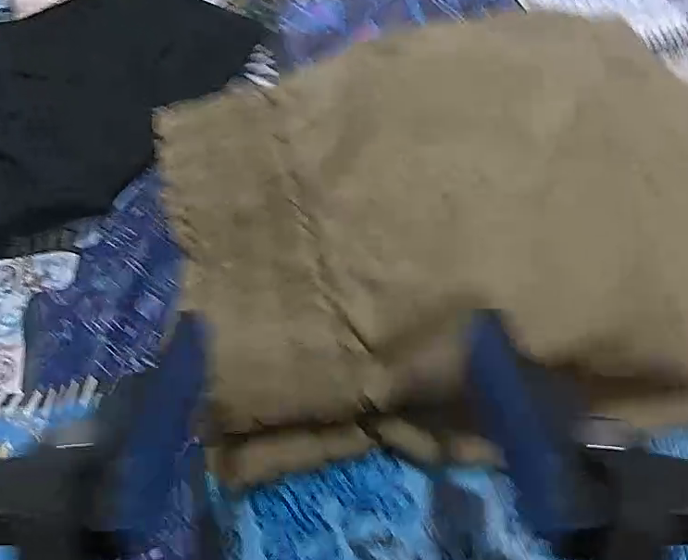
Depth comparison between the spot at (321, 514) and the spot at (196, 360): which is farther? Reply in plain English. The spot at (321, 514) lies farther out.
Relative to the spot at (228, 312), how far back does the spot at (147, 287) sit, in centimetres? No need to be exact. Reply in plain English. I'd say 6 cm.
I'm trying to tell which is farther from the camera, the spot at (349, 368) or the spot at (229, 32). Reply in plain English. The spot at (229, 32), it's more distant.
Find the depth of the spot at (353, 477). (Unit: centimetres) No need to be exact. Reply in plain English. The camera is 17 cm from the spot at (353, 477).
